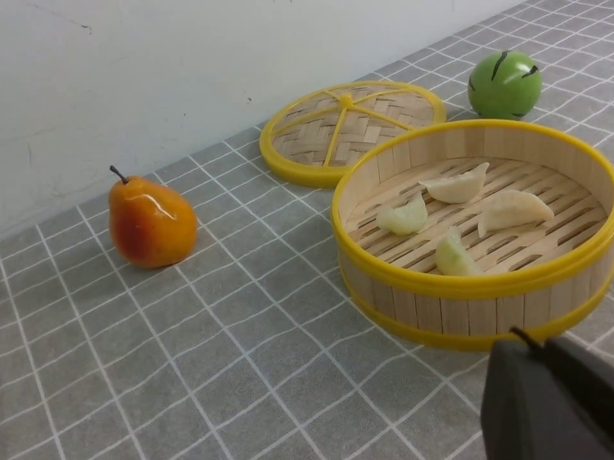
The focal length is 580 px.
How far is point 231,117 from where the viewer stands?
0.740 meters

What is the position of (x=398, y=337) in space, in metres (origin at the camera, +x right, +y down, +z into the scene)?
(0.068, 0.080, 0.429)

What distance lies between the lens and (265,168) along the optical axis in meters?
0.661

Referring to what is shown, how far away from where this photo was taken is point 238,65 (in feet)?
2.338

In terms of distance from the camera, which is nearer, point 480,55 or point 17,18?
point 17,18

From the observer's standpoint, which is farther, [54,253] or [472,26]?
[472,26]

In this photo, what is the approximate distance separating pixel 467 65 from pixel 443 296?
492 mm

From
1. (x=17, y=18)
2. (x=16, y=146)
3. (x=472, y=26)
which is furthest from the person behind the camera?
(x=472, y=26)

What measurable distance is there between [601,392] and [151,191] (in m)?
0.471

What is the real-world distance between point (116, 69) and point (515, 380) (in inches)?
24.59

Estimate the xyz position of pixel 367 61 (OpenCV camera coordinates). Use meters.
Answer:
(0.085, -0.238, 0.817)

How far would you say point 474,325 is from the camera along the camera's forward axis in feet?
1.290

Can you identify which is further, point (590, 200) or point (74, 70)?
point (74, 70)

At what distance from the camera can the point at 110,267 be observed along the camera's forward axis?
0.565 m

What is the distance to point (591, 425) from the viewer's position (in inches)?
3.47

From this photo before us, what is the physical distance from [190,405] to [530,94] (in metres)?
0.462

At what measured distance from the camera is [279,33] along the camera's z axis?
0.726 metres

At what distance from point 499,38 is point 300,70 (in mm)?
299

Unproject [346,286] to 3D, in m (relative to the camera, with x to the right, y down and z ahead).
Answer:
(0.033, 0.047, 0.477)

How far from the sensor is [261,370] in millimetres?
424

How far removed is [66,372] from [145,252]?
12.1 cm

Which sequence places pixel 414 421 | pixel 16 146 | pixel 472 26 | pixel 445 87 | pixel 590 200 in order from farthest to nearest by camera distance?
1. pixel 472 26
2. pixel 445 87
3. pixel 16 146
4. pixel 590 200
5. pixel 414 421

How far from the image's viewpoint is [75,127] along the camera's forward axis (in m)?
0.640
